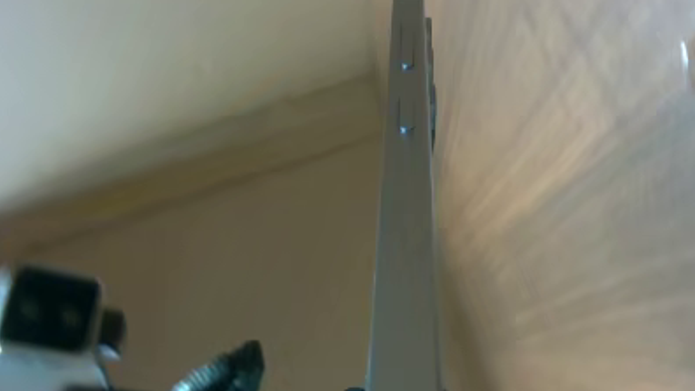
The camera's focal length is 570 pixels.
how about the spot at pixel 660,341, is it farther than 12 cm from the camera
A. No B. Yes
B.
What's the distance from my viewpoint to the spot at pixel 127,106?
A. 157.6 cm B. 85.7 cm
B.
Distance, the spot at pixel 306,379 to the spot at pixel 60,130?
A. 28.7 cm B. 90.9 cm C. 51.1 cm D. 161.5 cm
C.
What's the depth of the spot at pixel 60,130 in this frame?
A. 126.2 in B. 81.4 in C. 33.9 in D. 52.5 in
C.
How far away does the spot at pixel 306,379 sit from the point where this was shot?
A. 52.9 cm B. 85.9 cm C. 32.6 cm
B.
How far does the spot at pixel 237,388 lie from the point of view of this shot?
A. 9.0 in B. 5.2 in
A.
